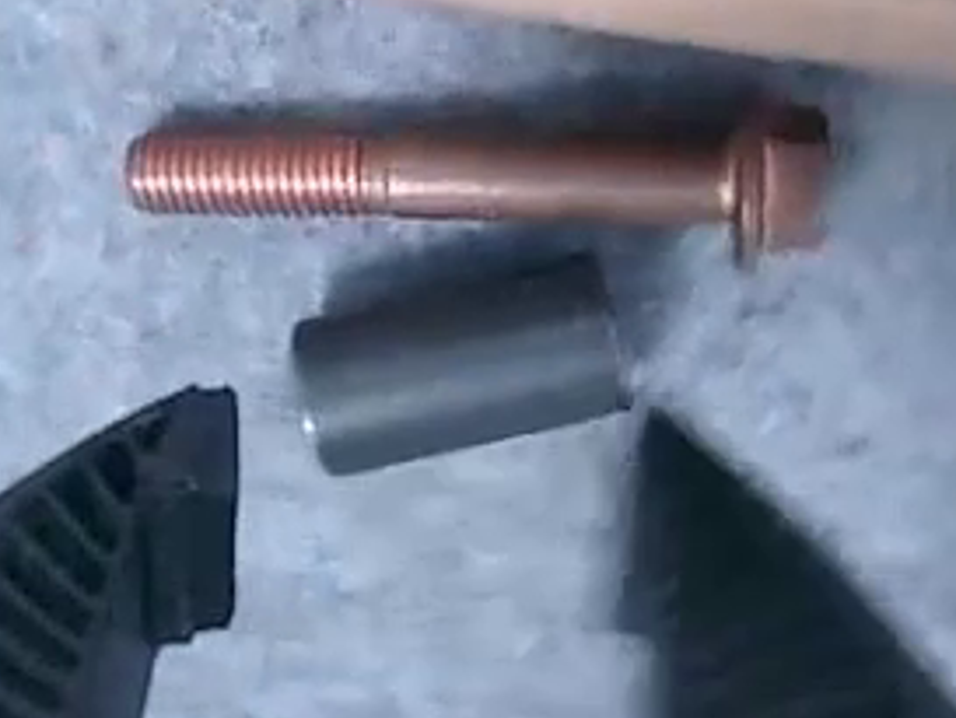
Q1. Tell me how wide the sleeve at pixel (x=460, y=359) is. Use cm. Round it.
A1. 2

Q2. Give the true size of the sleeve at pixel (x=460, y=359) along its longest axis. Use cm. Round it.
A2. 3

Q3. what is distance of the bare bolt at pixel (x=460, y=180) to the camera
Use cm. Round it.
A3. 17

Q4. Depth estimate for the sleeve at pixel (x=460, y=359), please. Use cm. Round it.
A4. 16

